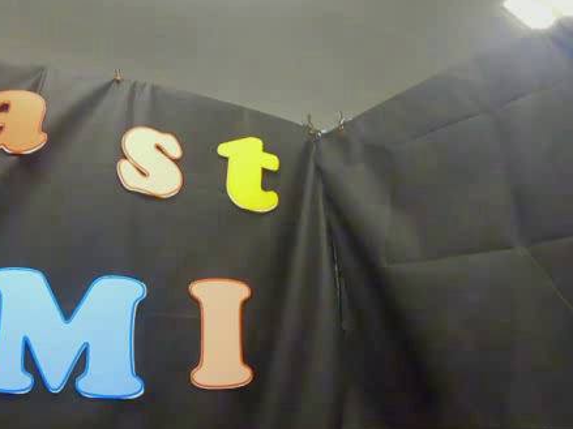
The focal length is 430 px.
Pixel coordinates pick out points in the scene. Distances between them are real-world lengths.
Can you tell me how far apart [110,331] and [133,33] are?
87.99 inches

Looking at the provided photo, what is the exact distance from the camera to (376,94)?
9.342 ft

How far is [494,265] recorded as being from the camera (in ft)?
2.580

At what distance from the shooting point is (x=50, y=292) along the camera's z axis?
2.657ft

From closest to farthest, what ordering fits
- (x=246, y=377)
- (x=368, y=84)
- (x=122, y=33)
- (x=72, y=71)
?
(x=246, y=377), (x=72, y=71), (x=122, y=33), (x=368, y=84)

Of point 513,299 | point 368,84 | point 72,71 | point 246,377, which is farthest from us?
point 368,84

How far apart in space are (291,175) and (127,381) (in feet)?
2.924

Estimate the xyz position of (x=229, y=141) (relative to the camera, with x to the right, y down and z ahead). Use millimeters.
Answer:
(-176, -272, 1344)

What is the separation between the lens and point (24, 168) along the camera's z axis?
90.5cm

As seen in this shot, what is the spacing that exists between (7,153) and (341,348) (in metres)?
1.059

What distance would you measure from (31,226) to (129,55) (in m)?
2.026

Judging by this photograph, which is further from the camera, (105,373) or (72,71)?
(72,71)

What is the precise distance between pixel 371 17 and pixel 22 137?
223.1cm

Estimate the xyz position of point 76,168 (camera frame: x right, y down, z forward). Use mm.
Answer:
(-531, -152, 988)

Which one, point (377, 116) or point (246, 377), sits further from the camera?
point (377, 116)

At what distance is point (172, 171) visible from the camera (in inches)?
45.70

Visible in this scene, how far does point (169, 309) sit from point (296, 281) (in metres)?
0.375

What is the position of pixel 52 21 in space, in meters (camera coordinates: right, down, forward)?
(-1.341, -1.499, 2.120)

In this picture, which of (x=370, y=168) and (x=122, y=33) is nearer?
(x=370, y=168)

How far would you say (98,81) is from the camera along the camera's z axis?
46.49 inches

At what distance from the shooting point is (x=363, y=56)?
8.436 ft

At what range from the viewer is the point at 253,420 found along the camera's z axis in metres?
0.940

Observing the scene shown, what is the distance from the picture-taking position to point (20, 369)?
0.694 meters
